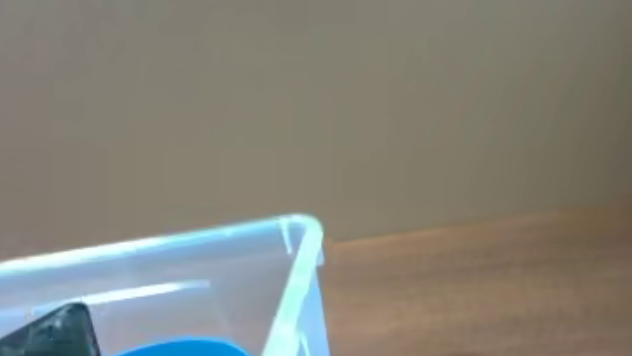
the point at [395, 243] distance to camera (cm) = 64.0
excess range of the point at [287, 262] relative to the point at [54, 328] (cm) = 34.5
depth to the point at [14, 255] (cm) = 75.0
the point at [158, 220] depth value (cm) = 70.3
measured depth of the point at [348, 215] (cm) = 66.5
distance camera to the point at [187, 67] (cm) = 62.0
